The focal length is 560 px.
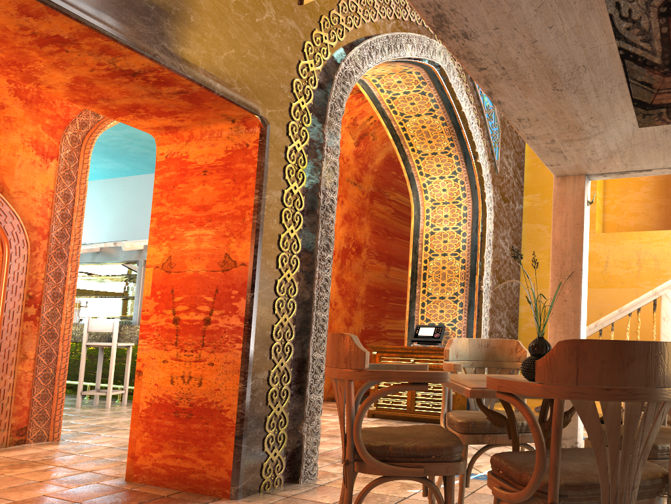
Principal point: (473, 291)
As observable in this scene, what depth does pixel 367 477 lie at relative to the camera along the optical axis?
463 centimetres

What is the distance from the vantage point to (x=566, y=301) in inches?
170

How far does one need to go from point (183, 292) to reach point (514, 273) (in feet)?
20.3

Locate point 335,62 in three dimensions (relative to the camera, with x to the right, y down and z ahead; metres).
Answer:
(-1.21, -2.00, 4.85)

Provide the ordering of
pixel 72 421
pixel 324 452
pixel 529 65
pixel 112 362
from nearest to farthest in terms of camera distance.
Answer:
pixel 529 65
pixel 324 452
pixel 72 421
pixel 112 362

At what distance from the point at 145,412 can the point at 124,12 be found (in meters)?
2.79

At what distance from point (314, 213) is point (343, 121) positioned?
577 cm

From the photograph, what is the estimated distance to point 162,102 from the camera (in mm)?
3833

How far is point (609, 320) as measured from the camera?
7.76 m

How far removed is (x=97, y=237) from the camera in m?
12.2

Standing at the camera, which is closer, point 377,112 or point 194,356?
point 194,356

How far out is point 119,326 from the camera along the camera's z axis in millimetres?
9221

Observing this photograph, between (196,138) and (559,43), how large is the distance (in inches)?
123

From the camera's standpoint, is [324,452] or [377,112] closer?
[324,452]

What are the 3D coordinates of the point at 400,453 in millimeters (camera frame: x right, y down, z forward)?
(-305, 739, 2556)

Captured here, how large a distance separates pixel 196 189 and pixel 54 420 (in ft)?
10.8

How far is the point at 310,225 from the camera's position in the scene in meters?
4.57

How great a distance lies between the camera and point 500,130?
8920 mm

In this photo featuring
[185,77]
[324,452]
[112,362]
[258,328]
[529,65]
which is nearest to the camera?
[529,65]

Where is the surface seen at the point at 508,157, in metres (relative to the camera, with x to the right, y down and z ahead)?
(0.59, -2.23, 9.27)

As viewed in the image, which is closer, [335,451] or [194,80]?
[194,80]

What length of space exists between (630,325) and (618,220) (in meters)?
2.10

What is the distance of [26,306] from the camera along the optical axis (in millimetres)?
5520
